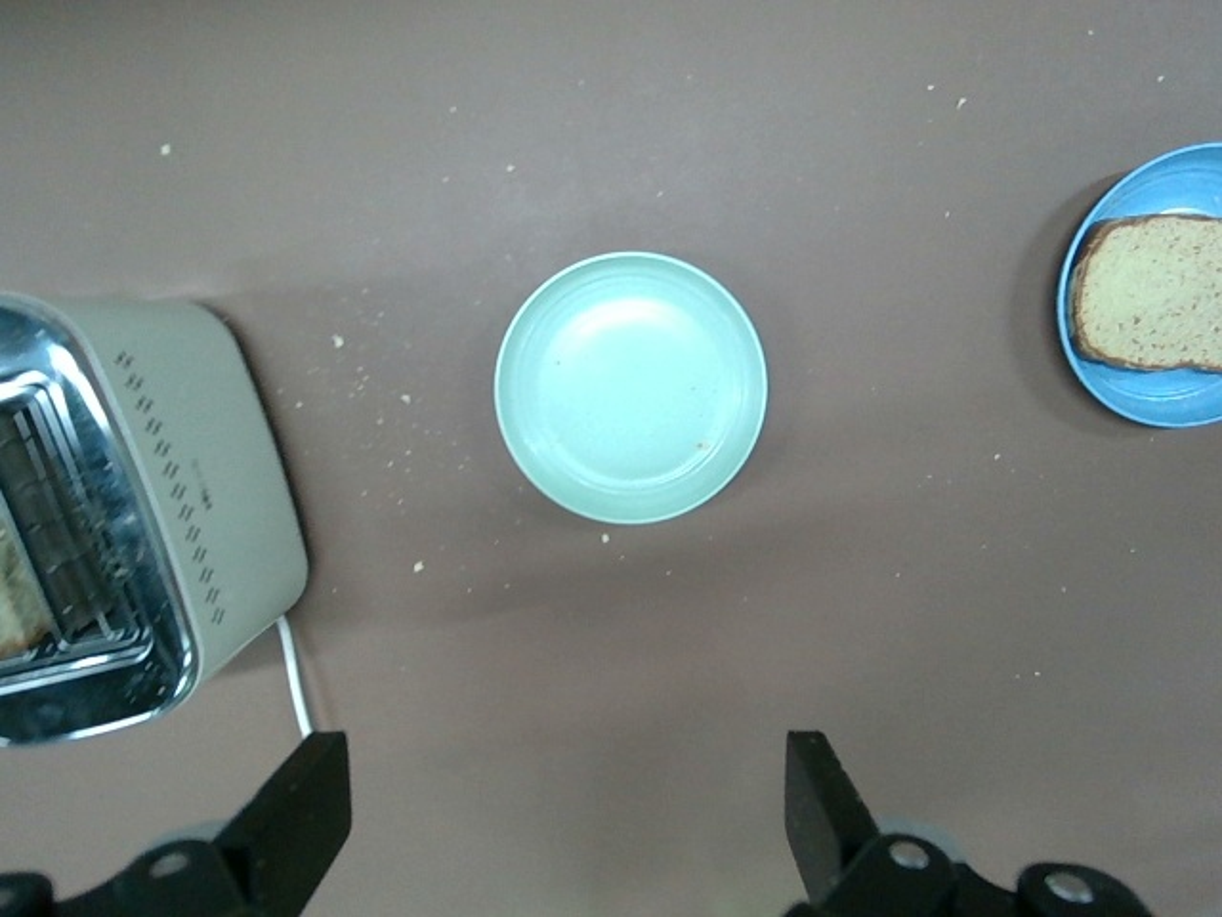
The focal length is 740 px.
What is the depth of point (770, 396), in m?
0.57
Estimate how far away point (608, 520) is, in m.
0.57
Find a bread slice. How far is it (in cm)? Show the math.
Pixel: (1148, 276)
Edge pixels: (1146, 216), (1146, 369)
Size in pixels = 369 - 216 = 153 px
Real size ≈ 10.8 cm
Depth = focal length × real size / size in pixels = 740 × 10.8 / 153 = 52.2 cm
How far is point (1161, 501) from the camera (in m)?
0.58
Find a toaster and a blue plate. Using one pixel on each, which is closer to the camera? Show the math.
Toaster: pixel (155, 549), depth ≈ 40.6 cm
Blue plate: pixel (631, 363), depth ≈ 55.5 cm
Compare the depths: 40.6 < 55.5
Answer: toaster
